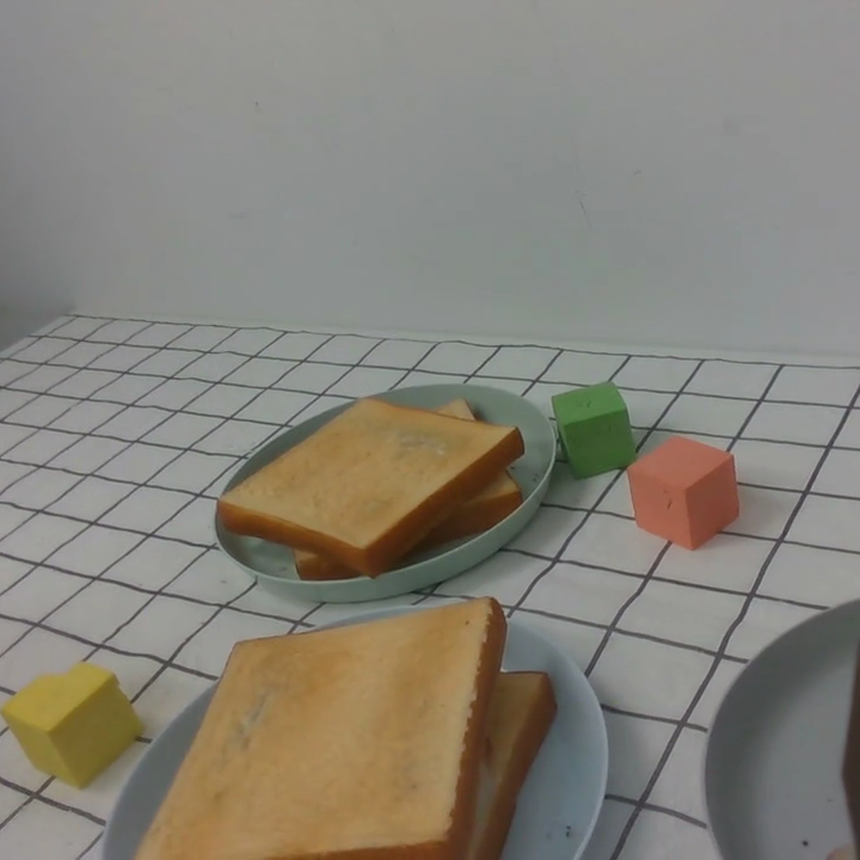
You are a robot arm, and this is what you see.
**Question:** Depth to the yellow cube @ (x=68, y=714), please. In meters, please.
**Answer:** Approximately 0.44 m.

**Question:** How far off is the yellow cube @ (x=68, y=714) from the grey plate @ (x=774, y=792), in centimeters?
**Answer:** They're about 28 cm apart.

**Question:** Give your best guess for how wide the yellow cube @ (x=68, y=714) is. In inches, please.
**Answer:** My estimate is 2 in.

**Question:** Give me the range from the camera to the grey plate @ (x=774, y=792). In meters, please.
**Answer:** That's 0.37 m.

